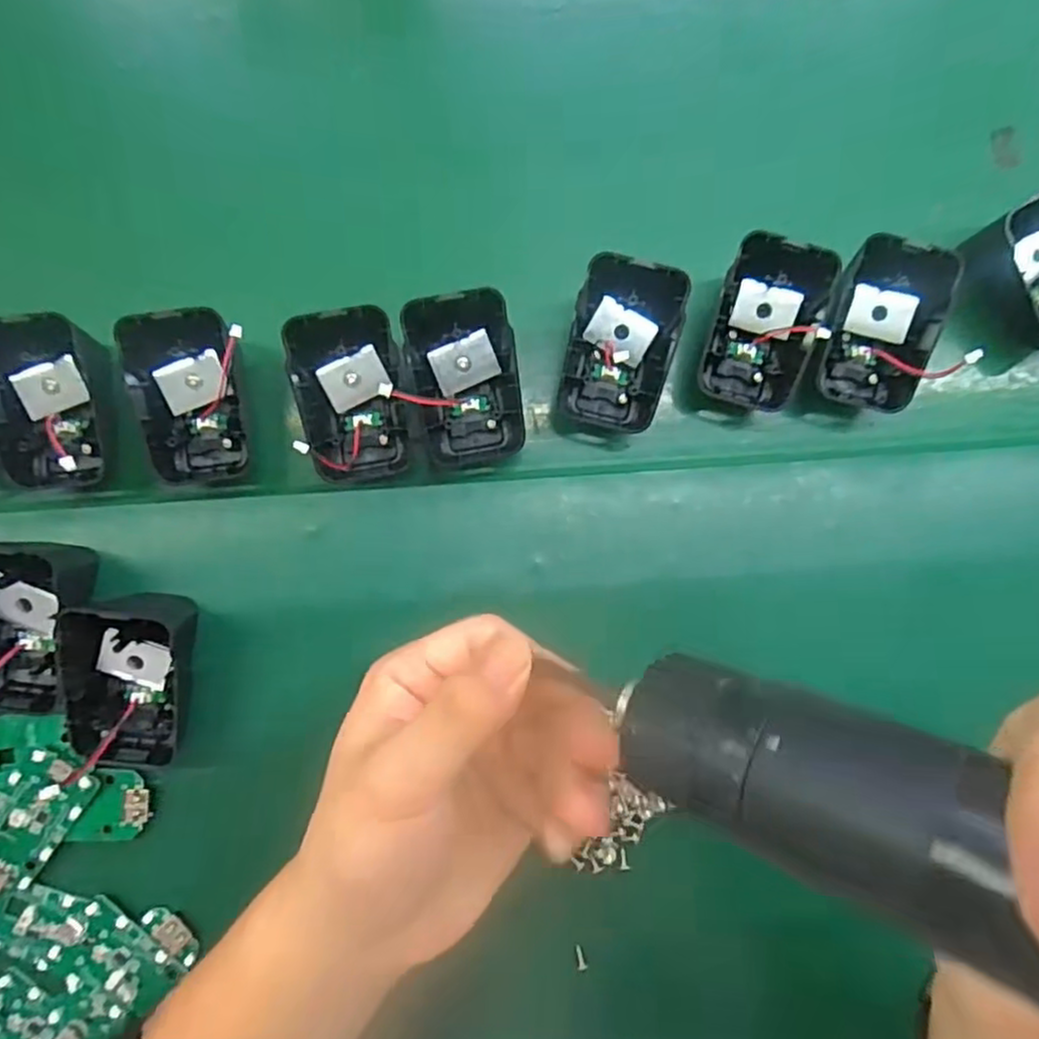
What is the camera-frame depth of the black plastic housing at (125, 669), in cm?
27.3
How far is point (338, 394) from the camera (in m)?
0.282
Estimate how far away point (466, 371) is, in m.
0.283
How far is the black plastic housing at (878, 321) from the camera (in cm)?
30.0
